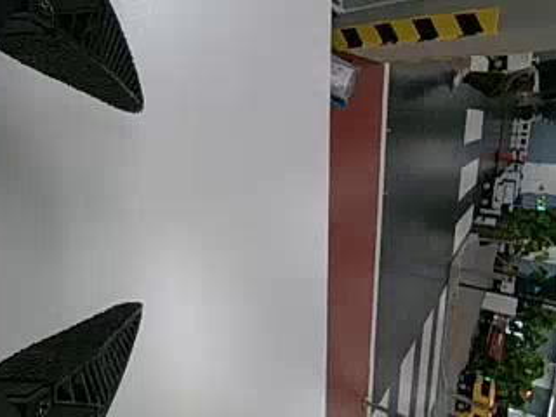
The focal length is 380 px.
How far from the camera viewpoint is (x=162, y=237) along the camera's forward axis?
0.923 feet

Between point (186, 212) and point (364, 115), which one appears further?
point (364, 115)

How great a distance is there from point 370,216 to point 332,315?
833 mm

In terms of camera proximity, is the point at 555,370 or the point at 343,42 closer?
the point at 343,42

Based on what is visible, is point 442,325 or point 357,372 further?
point 442,325

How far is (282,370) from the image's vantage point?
426mm

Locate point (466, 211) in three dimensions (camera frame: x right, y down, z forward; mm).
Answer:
(3742, 52, 7307)

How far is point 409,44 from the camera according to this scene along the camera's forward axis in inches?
74.59

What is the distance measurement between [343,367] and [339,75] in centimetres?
206.9

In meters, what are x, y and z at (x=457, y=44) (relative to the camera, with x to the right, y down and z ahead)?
(0.931, -0.851, 1.896)

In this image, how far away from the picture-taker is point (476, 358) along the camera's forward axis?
9.800m

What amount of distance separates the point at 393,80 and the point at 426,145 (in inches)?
53.55

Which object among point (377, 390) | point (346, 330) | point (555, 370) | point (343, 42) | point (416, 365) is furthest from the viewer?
point (555, 370)

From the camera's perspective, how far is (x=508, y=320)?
11.021 m

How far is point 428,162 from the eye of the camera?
418.8cm

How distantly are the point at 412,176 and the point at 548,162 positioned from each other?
1176.5 cm

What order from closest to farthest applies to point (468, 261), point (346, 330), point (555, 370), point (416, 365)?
point (346, 330) → point (416, 365) → point (468, 261) → point (555, 370)

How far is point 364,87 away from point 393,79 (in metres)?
0.602

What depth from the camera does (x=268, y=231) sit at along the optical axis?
1.214 ft

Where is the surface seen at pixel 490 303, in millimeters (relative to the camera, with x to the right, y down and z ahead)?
(6469, 2882, 11141)

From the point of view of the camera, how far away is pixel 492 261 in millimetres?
8847

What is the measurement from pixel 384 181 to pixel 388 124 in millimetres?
458

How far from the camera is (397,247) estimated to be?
358.7 cm
